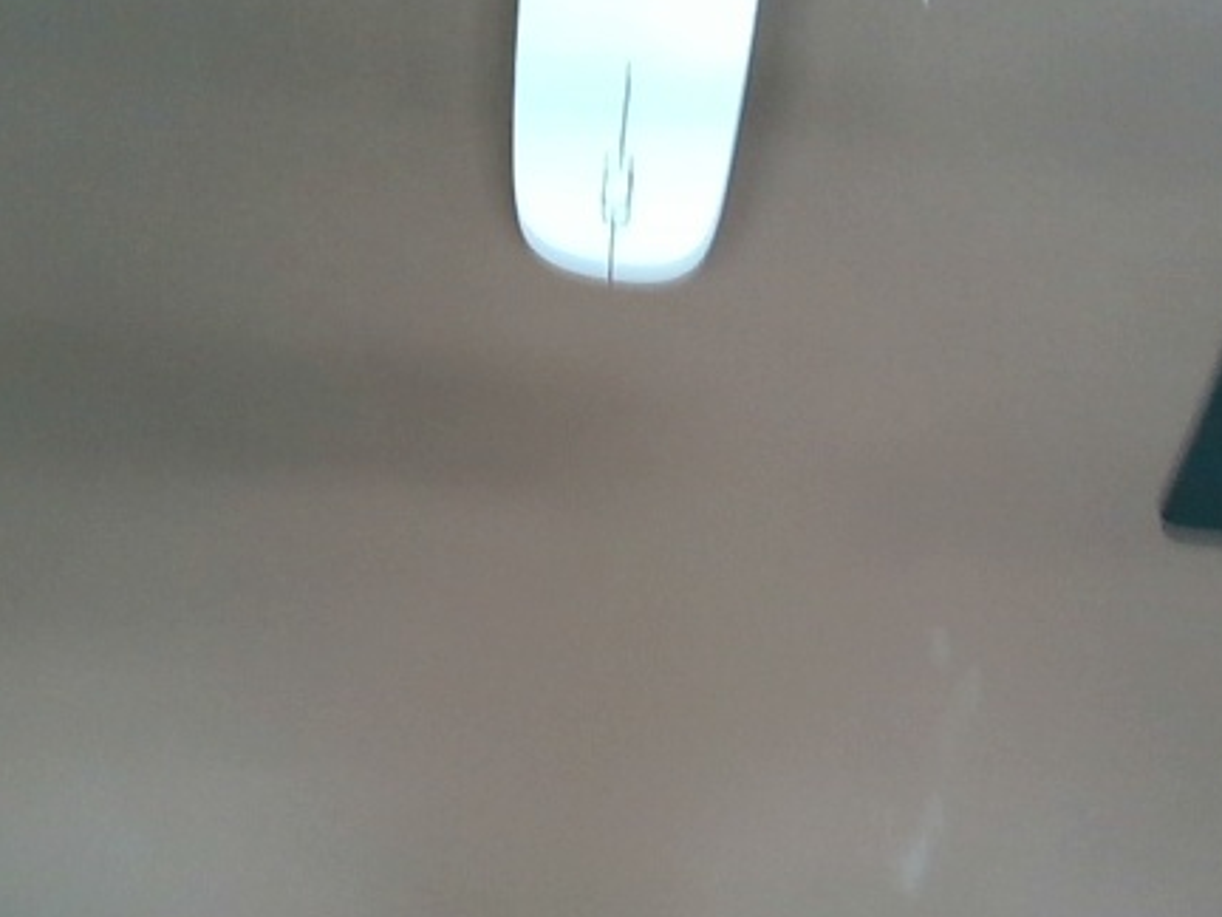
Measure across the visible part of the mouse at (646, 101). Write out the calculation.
Physical size ≈ 5.8 cm
Endpoints: (516, 96), (742, 105)
Apparent size = √((742 - 516)² + (105 - 96)²) = 226 px
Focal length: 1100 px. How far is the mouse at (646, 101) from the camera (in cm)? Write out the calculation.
Depth = focal length · physical size / apparent size = 1100 · 5.8 / 226 = 28.2 cm
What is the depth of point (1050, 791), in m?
0.445
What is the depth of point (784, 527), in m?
0.369
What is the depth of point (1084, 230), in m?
0.311
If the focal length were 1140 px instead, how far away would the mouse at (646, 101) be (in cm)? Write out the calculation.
Depth = focal length · physical size / apparent size = 1140 · 5.8 / 226 = 29.3 cm
